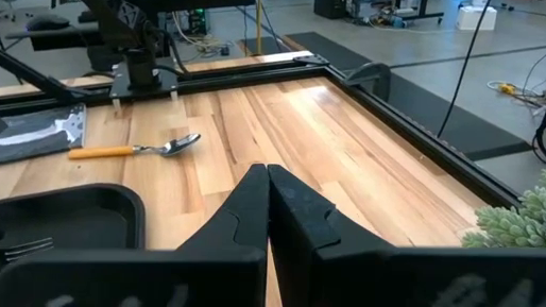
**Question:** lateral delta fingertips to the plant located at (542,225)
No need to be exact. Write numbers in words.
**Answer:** Right by sixteen centimetres

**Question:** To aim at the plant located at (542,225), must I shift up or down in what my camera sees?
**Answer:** Down

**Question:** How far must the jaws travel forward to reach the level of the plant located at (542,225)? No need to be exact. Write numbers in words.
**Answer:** Six centimetres

